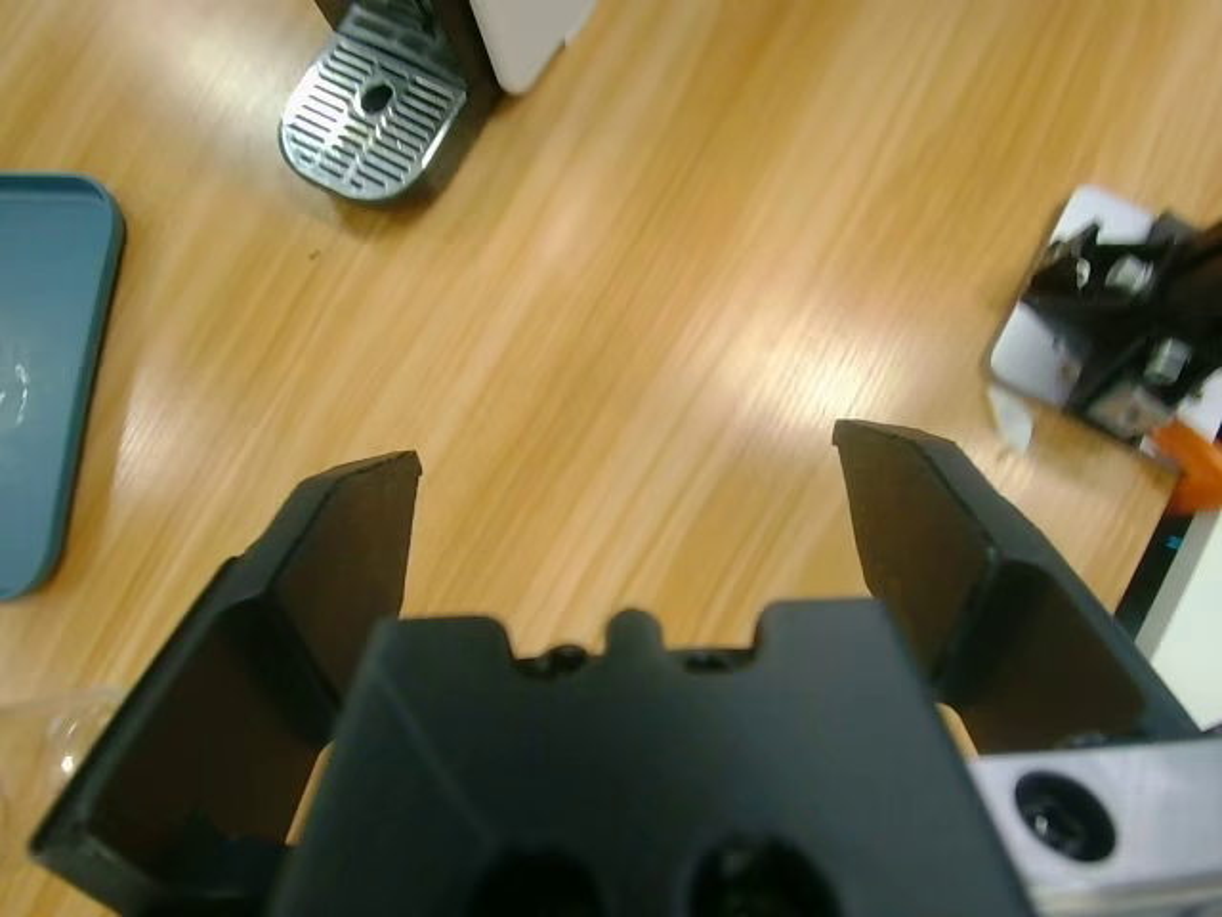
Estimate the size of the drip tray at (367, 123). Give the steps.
Physical size ≈ 7.6 cm
Opposite edges: (332, 191), (399, 58)
Size in the image = √((399 − 332)² + (191 − 58)²) = 149 px
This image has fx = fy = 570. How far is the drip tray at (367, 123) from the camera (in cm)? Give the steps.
Distance = focal length × physical size ÷ size in the image = 570 × 7.6 ÷ 149 = 29.1 cm
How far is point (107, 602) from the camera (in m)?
0.295
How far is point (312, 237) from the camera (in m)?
0.305
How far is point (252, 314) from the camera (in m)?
0.303
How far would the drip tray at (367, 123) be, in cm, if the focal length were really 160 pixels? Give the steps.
Distance = focal length × physical size ÷ size in the image = 160 × 7.6 ÷ 149 = 8.2 cm
